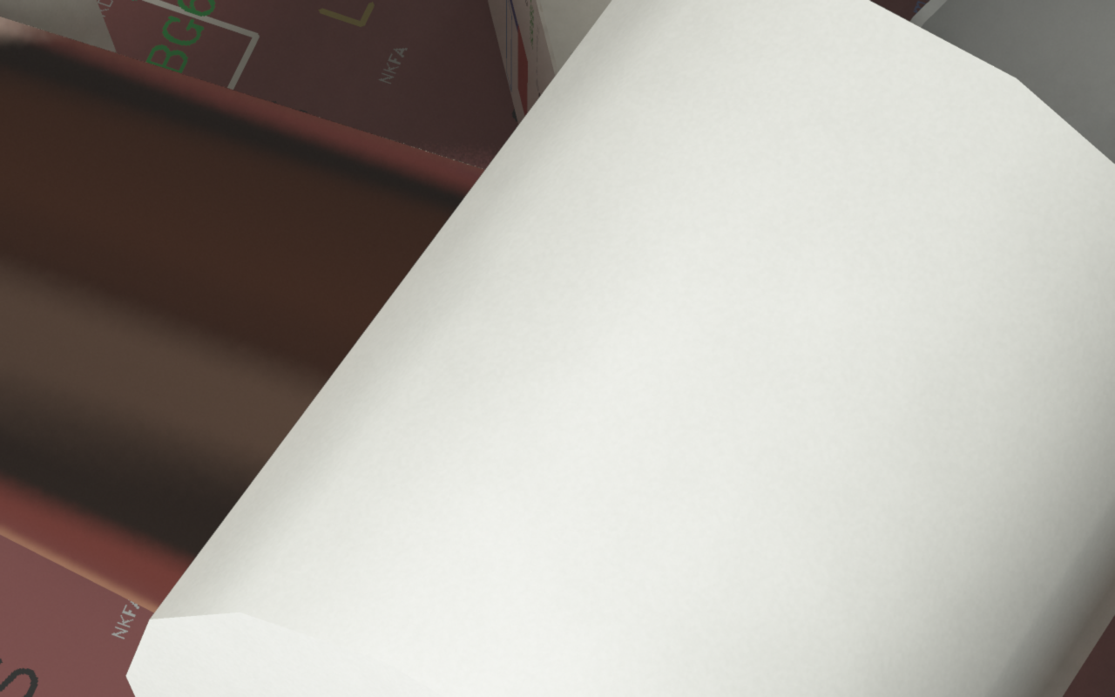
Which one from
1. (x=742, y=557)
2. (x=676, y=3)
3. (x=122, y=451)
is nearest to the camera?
(x=742, y=557)

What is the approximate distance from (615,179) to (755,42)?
0.026 m

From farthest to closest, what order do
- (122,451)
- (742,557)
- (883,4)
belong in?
(883,4) > (122,451) > (742,557)

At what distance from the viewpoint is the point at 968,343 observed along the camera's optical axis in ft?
1.980

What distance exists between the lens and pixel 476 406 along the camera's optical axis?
0.597 meters

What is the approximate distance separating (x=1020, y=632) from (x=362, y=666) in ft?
0.277

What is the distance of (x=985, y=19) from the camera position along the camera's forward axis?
3.830 feet

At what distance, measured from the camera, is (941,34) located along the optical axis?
1.160m

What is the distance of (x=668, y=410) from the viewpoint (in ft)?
1.940

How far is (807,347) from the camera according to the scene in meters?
0.596

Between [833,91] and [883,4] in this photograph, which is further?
[883,4]

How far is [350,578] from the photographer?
585mm

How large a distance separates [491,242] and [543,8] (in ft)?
1.604

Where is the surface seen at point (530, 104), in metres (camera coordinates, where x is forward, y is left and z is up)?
(1.150, 0.006, 0.057)

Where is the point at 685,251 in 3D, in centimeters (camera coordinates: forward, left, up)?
(60.2, -1.5, 1.2)

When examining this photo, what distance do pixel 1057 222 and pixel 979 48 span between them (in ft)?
1.842

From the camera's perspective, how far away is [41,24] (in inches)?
34.72

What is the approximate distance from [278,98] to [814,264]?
1.954ft

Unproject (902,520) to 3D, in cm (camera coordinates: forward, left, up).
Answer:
(59.4, -4.1, -2.1)

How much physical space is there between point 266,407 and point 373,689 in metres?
0.079

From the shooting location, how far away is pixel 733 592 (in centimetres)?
58.3

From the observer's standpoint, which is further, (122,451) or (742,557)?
(122,451)
